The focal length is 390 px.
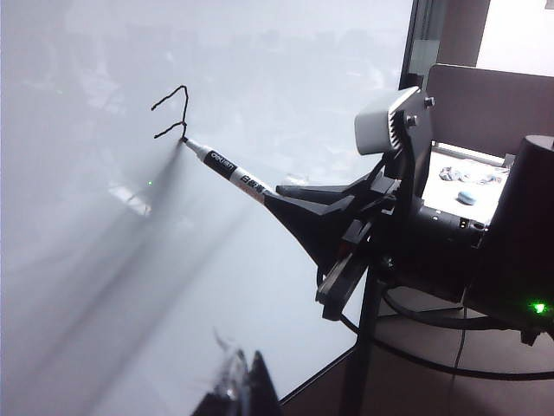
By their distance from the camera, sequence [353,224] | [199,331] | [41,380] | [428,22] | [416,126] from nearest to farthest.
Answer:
1. [416,126]
2. [353,224]
3. [41,380]
4. [199,331]
5. [428,22]

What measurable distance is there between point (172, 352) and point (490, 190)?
47.32 inches

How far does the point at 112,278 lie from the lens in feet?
1.105

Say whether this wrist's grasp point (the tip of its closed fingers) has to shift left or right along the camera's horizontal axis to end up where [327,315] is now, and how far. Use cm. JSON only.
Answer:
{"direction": "right", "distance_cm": 3.4}

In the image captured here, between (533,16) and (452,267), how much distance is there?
9.537 ft

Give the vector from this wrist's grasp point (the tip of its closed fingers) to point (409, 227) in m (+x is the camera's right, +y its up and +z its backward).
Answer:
(0.088, 0.026, -0.154)

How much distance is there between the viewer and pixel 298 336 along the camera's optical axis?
0.577 m

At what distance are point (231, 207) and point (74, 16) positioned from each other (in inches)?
8.23

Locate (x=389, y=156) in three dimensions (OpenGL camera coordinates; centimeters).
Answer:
(6.5, 3.2, -24.3)

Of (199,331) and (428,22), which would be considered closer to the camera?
(199,331)

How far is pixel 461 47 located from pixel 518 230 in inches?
118.38

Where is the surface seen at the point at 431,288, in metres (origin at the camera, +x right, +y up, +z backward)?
(0.092, -0.049, -0.246)

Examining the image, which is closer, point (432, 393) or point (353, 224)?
point (353, 224)

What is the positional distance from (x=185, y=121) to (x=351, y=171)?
0.865ft

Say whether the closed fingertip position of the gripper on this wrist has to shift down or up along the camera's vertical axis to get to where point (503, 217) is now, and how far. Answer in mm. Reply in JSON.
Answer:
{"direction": "up", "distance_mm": 33}

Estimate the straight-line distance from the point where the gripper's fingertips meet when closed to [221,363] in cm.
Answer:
41.3

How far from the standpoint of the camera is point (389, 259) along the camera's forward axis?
251 millimetres

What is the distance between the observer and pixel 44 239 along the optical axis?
288mm

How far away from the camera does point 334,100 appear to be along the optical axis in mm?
460

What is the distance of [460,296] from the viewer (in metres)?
0.240

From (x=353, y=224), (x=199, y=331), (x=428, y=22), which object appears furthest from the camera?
(x=428, y=22)

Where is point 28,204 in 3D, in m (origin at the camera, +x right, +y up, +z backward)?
(-0.177, 0.003, -0.273)

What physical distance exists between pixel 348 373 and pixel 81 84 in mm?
680

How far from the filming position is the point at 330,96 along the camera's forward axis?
452 mm

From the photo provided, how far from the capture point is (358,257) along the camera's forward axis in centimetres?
25.4

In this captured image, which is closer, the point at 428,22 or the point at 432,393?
the point at 432,393

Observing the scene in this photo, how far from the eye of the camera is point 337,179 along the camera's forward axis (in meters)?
0.516
